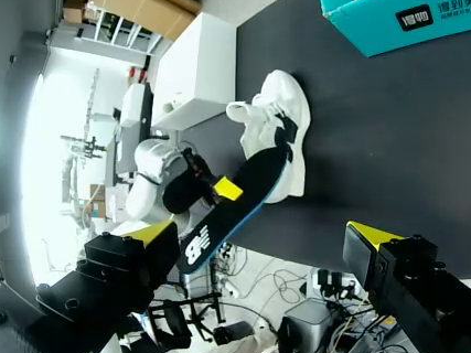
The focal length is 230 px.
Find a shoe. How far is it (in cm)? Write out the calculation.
Pixel: (277, 115)
Edge pixels: (244, 152), (309, 124)
Apparent span = √((309 − 244)² + (152 − 124)²) = 71 px
True span ≈ 14.6 cm
Distance = focal length × true span / apparent span = 230 × 14.6 / 71 = 47.3 cm
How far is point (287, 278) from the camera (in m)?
1.380
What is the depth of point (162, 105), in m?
0.845
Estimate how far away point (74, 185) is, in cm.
183.6
